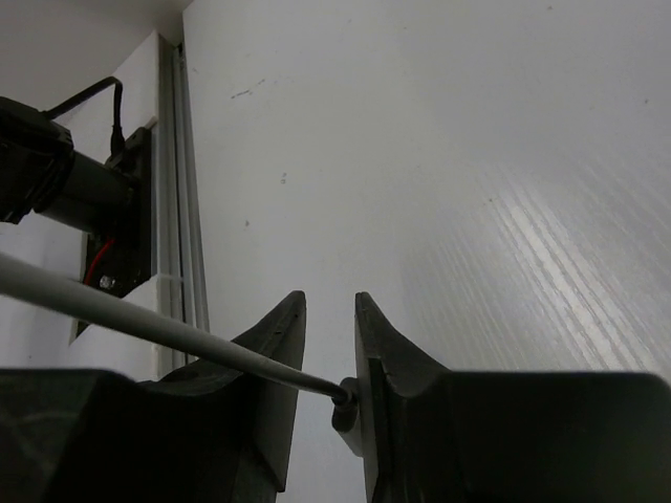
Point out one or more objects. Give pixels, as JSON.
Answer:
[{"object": "cable", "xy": [157, 325]}]

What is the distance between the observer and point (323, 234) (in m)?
0.239

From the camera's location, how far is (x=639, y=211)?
0.497 feet

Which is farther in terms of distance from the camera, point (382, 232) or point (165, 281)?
point (165, 281)

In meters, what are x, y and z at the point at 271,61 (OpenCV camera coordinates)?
(-0.063, -0.160, 0.350)

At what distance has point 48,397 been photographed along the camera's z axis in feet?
0.106

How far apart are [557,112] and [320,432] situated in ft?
0.600

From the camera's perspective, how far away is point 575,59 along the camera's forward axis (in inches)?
7.47

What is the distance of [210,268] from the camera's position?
290 millimetres

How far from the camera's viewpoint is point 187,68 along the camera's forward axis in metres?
0.448

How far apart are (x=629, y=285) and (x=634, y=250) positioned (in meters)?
0.013

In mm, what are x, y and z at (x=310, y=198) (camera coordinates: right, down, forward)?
(-21, -31, 257)

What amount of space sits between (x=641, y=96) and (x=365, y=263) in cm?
13.9

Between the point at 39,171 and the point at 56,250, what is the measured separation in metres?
0.193

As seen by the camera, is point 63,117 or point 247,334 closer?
point 247,334

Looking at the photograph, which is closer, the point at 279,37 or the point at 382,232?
the point at 382,232

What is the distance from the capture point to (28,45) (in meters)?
0.505

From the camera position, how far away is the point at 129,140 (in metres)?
0.437
